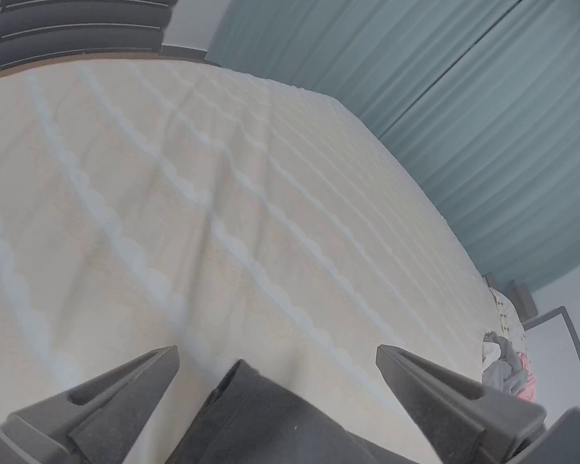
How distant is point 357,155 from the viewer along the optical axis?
1.925ft

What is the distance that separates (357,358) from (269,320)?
0.347ft

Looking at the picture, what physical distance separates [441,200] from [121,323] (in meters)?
1.638

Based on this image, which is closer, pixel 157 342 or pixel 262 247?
pixel 157 342

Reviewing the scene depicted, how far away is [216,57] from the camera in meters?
1.635

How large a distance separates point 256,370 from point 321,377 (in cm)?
6.1

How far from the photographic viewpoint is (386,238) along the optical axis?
380mm

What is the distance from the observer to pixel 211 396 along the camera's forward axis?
0.345 ft

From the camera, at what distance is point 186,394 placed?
99 mm

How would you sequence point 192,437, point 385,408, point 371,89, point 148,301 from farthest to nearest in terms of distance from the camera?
point 371,89
point 385,408
point 148,301
point 192,437

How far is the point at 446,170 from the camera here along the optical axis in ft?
3.886

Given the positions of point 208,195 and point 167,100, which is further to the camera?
point 167,100

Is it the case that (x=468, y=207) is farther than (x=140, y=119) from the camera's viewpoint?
Yes

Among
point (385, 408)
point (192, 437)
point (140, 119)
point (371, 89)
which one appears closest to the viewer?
point (192, 437)

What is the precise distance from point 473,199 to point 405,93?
2.614 feet

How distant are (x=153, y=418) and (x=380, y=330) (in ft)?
0.785

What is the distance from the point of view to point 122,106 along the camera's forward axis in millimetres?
196

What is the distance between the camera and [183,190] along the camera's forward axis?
7.17 inches

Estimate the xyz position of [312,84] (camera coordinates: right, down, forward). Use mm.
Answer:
(164, -1034, 1353)

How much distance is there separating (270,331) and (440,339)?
1.129 feet

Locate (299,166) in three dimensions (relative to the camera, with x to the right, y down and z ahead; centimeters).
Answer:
(1.6, -10.2, 33.3)

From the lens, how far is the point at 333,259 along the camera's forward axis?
0.821 ft

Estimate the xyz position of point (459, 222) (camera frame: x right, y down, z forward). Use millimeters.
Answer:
(1165, -79, 1271)
